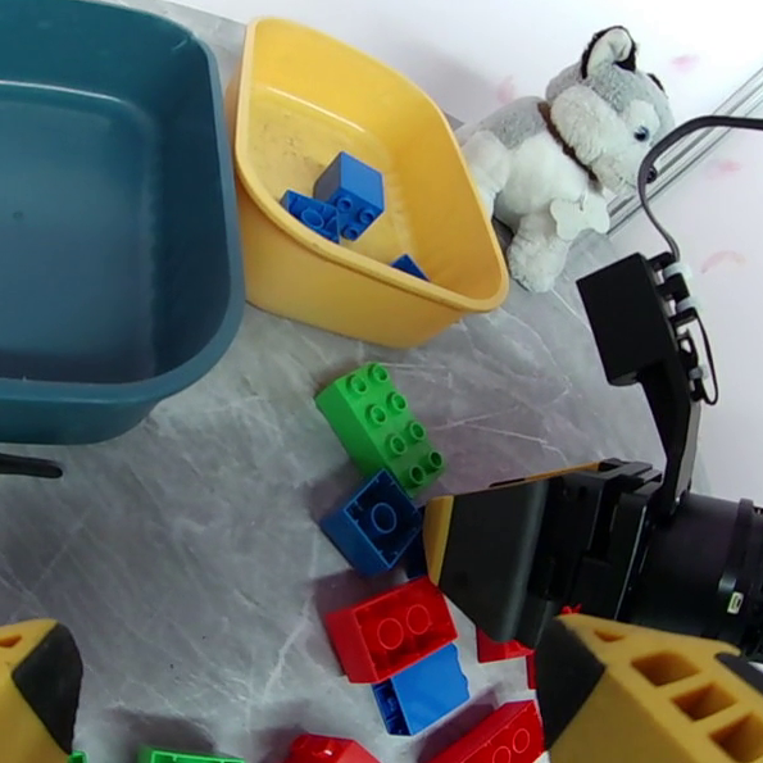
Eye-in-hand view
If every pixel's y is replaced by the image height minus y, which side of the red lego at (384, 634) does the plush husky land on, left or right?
right
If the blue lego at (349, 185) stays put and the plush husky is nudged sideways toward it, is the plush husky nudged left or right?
left
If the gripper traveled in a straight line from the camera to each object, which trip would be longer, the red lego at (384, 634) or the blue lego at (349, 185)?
the blue lego
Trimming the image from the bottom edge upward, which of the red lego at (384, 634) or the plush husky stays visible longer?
the plush husky
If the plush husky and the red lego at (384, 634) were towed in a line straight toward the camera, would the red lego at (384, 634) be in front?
yes
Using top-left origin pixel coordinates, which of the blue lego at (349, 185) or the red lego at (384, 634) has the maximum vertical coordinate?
the red lego
